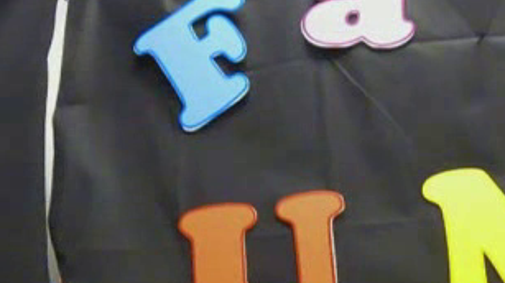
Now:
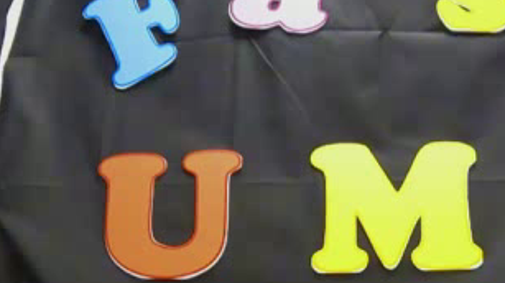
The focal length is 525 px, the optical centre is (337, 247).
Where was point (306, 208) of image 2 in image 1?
[425, 248]
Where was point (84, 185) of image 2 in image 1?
[165, 245]
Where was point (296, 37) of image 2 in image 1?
[384, 52]
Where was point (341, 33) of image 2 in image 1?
[433, 44]
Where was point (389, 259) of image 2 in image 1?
out of view
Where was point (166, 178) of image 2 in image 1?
[259, 230]
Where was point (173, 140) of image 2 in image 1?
[261, 185]
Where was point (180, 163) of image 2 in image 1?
[272, 211]
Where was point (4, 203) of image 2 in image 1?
[74, 273]
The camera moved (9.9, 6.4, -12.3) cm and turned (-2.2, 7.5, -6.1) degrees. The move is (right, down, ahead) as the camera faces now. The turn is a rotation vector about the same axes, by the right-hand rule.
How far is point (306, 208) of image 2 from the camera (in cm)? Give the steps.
In image 1: (425, 248)
Lens distortion: too large to triangulate
Estimated depth ≈ 101.8 cm
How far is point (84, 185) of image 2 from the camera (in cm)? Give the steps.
In image 1: (165, 245)
Lens distortion: too large to triangulate
Estimated depth ≈ 102.2 cm
